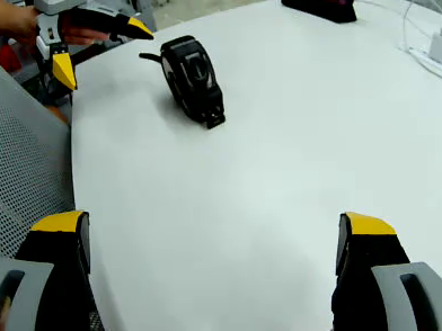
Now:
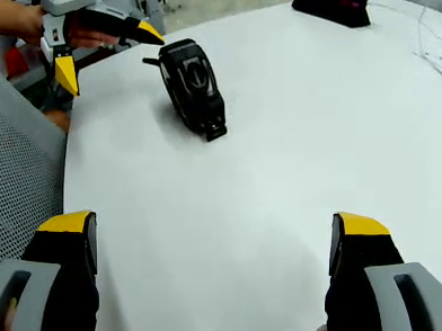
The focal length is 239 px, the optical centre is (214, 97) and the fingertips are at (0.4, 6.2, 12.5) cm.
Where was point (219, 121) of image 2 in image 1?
[218, 110]
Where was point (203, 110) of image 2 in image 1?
[203, 101]
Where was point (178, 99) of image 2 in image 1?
[180, 91]
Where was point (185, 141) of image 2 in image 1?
[186, 130]
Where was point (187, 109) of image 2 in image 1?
[188, 100]
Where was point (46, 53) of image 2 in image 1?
[42, 50]
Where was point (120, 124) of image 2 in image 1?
[121, 116]
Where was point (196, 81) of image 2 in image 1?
[198, 74]
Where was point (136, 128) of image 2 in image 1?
[138, 120]
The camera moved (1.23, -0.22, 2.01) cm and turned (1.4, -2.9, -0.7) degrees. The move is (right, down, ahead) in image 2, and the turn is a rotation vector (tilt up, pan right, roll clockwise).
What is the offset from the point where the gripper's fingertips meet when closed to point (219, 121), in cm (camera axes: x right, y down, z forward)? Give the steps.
Match in image 1: (218, 110)
Lens distortion: small
Without the rotation = (218, 110) rotated by (-1.4, 2.9, 0.7) degrees = (230, 116)
Shift in x = 230 − 219 = 11 px
Pixels from centre = 230 − 214 = 16 px
Depth = (focal length × move right − pixels from centre × move ahead) / shift = (239 × 1.23 − 16 × 2.01) / 11 = (293.97 − 32.16) / 11 = 261.81 / 11 = 23.8 cm
Right of the camera = (x − centre x) × depth / focal length = (219 − 214) × 23.8 / 239 = 0.5 cm
Down from the camera = (y − centre y) × depth / focal length = (121 − 97) × 23.8 / 239 = 2.4 cm
Offset = (right, down, depth) − fingertips = (0.5, 2.4, 23.8) − (0.4, 6.2, 12.5) = (0.1, -3.8, 11.3) cm
Between the fingers? no
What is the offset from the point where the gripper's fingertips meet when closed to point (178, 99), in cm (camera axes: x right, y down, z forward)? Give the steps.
Match in image 1: (180, 91)
Lens distortion: small
Without the rotation = (180, 91) rotated by (-1.4, 2.9, 0.7) degrees = (192, 97)
Shift in x = 192 − 178 = 14 px
Pixels from centre = 192 − 214 = -22 px
Depth = (focal length × move right − pixels from centre × move ahead) / shift = (239 × 1.23 − (-22) × 2.01) / 14 = (293.97 − (-44.22)) / 14 = 338.19 / 14 = 24.2 cm
Right of the camera = (x − centre x) × depth / focal length = (178 − 214) × 24.2 / 239 = -3.6 cm
Down from the camera = (y − centre y) × depth / focal length = (99 − 97) × 24.2 / 239 = 0.2 cm
Offset = (right, down, depth) − fingertips = (-3.6, 0.2, 24.2) − (0.4, 6.2, 12.5) = (-4.0, -6.0, 11.7) cm
Between the fingers? no
